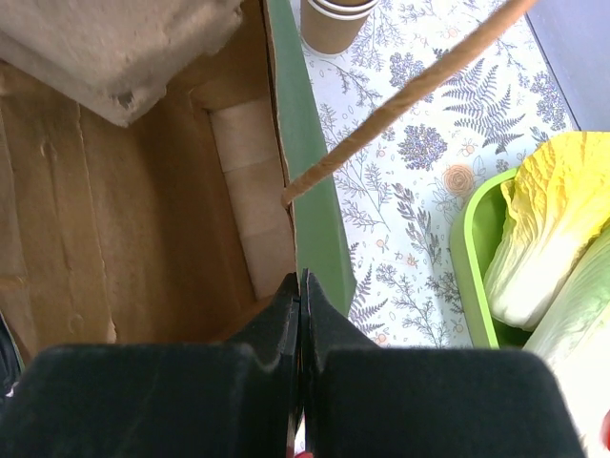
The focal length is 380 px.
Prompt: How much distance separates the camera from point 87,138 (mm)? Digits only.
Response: 186

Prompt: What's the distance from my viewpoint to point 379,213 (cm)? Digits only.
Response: 43.7

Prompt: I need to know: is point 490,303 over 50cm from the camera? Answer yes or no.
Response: no

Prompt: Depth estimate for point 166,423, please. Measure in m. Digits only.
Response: 0.030

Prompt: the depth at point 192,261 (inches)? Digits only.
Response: 10.3

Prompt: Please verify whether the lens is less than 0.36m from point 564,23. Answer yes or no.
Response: no

